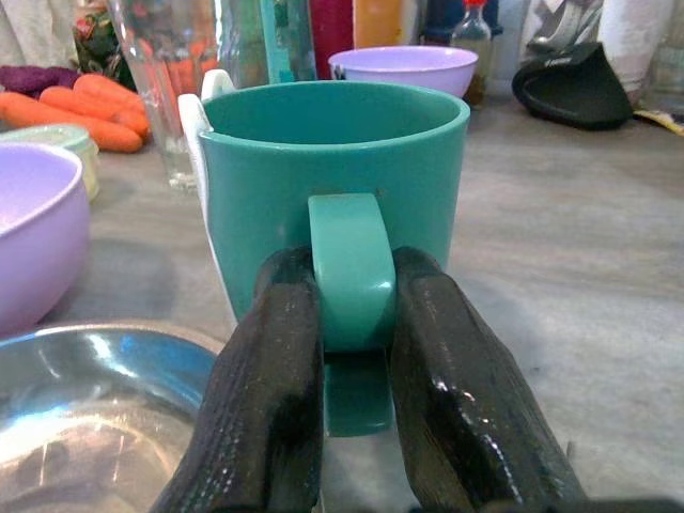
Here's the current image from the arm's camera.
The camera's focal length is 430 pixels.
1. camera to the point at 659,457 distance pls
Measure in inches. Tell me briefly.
From the viewpoint of this photo, the point at 659,457 is 5.3 inches away.
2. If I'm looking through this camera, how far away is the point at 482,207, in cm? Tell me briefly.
Along the camera's viewing axis, the point at 482,207 is 28.7 centimetres out.
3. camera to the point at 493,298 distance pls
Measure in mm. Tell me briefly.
Seen from the camera, the point at 493,298 lies at a depth of 206 millimetres.
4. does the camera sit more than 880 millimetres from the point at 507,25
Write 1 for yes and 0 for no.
0
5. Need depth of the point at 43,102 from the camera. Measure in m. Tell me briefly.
The distance between the lens and the point at 43,102 is 0.476 metres.
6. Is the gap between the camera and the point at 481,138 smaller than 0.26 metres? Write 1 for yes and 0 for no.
0
